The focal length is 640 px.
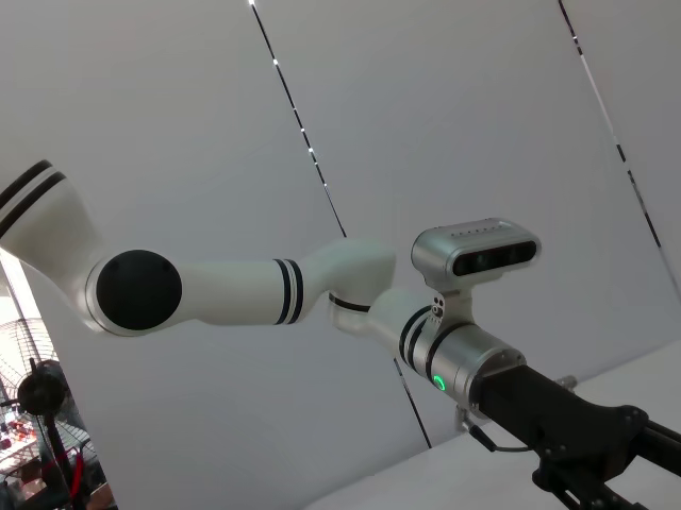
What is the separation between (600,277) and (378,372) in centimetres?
33.6

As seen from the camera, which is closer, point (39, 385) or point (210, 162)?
point (210, 162)

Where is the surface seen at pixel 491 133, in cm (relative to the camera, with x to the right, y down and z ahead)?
(19.3, -16.7, 87.2)

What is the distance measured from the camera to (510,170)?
2.877ft

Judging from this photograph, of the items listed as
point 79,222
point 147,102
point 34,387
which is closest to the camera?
point 79,222

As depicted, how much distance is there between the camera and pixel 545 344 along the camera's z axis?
886mm

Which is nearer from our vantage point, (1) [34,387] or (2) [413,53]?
(2) [413,53]

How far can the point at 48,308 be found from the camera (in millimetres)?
799

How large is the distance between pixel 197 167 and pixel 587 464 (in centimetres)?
58.4

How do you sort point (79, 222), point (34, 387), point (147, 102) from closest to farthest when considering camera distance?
point (79, 222) < point (147, 102) < point (34, 387)

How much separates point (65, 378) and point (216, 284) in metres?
0.41

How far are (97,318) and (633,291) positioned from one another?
2.373ft

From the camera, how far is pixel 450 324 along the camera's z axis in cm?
50.9

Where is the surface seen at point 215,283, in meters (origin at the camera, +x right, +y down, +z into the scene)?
(-0.103, 0.021, 0.502)

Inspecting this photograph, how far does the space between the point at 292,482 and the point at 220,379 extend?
6.37 inches

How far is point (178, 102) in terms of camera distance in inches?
31.87

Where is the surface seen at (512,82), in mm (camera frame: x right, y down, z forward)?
(223, -236, 876)

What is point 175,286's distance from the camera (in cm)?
47.9

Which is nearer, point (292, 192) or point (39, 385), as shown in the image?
point (292, 192)

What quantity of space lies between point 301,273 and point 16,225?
8.62 inches

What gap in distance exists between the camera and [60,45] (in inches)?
31.12

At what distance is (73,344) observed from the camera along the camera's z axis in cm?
80.2

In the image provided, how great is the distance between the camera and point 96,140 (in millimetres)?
796
